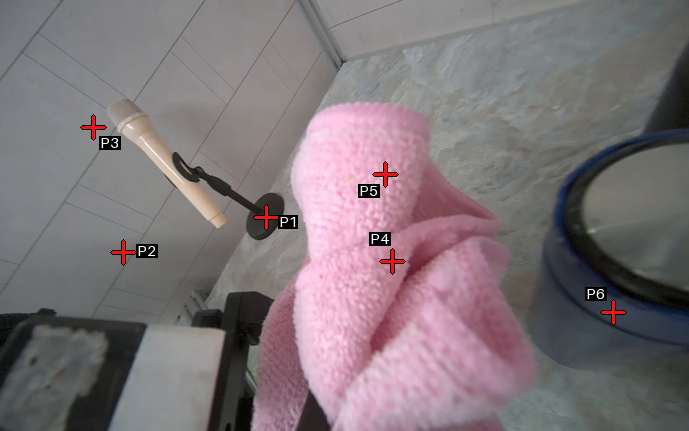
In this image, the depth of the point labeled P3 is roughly 0.443m.
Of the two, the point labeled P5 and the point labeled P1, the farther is the point labeled P1.
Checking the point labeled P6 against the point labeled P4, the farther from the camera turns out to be the point labeled P6.
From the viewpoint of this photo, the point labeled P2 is 0.508m away.
